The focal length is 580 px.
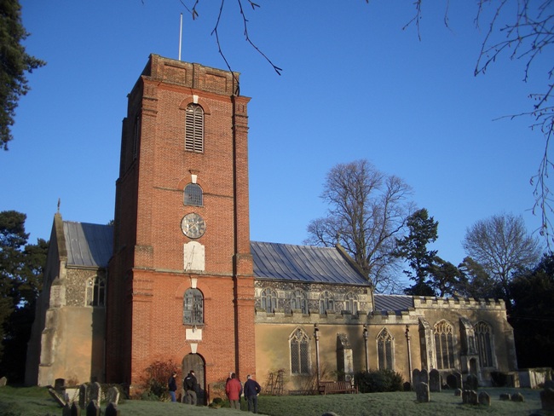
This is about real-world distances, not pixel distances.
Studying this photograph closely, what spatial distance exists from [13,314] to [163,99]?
22.3 m

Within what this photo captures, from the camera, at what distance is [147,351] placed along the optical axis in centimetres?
2494

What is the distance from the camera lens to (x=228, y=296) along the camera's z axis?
2748 cm

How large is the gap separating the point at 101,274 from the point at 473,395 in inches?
738

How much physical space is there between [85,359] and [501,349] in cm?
2473

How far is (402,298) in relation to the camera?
4066 centimetres

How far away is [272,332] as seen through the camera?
96.3ft

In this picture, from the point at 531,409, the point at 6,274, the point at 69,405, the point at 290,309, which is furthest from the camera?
the point at 6,274

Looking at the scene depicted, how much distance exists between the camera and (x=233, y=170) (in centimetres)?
2930

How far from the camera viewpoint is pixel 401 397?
2223 cm

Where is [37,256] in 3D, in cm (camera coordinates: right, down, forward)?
(-1930, 387, 4703)

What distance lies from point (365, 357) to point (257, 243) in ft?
32.6

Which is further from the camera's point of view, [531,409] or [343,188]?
[343,188]

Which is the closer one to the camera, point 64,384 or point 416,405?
point 416,405

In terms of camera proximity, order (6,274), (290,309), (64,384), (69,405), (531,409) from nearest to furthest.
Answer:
(69,405)
(531,409)
(64,384)
(290,309)
(6,274)

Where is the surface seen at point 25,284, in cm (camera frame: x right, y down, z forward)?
(-1909, 580, 4447)

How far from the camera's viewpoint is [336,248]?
40.0 metres

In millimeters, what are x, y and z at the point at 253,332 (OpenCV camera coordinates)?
(-1099, 5854, 27406)

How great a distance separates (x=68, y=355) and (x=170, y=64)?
1498cm

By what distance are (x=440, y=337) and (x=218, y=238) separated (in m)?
15.5

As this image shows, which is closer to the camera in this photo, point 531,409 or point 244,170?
point 531,409

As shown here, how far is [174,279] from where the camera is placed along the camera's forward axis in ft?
87.0

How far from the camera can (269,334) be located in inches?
1152
